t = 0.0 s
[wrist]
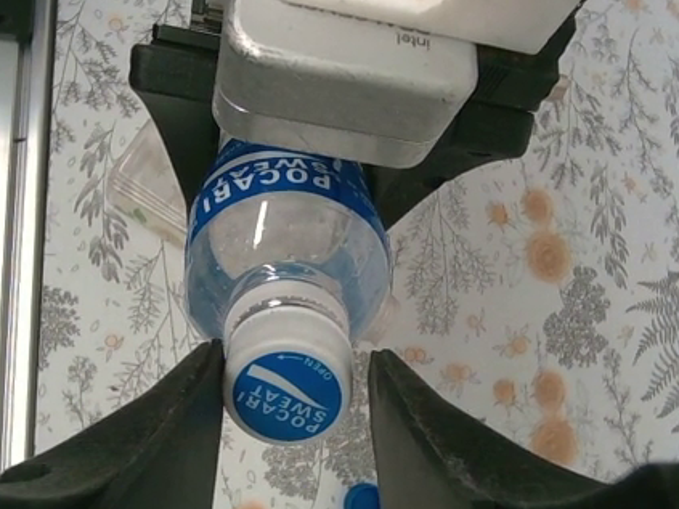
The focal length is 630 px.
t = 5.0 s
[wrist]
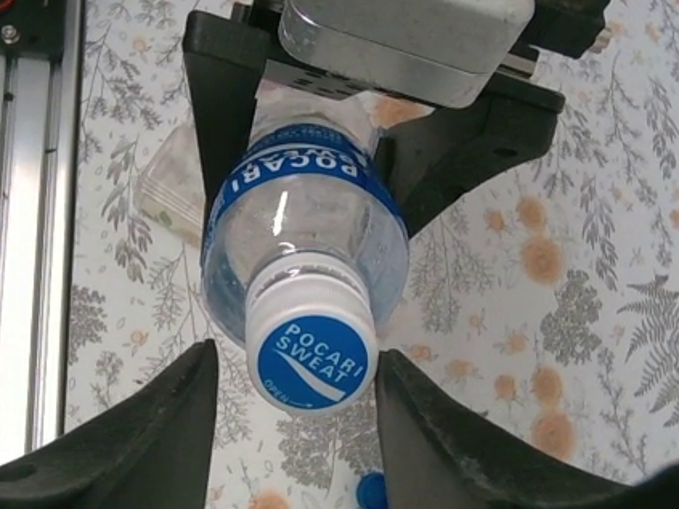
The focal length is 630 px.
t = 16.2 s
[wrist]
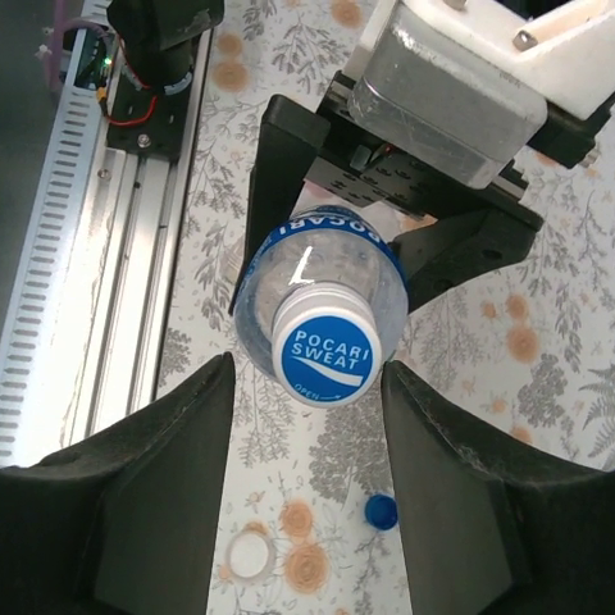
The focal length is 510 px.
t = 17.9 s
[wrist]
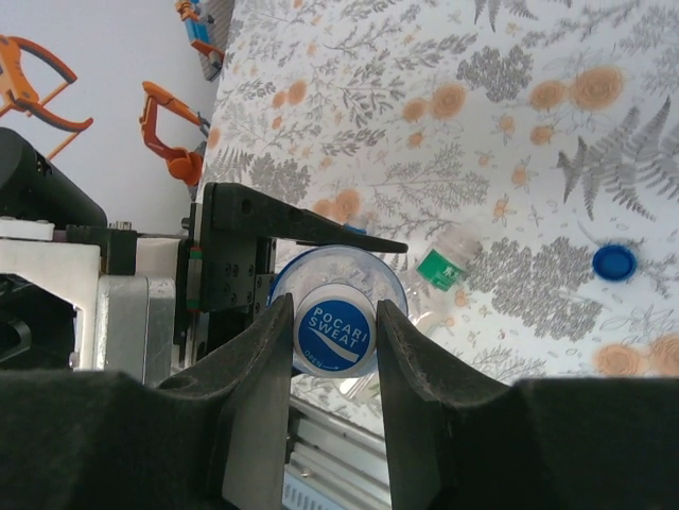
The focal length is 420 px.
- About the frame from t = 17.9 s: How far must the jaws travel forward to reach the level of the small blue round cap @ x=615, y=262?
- Approx. 13.3 centimeters.
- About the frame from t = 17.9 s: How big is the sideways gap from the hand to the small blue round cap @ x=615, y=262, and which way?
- Something like 22.6 centimeters right.
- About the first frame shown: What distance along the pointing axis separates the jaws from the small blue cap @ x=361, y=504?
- I'd say 8.0 centimeters.
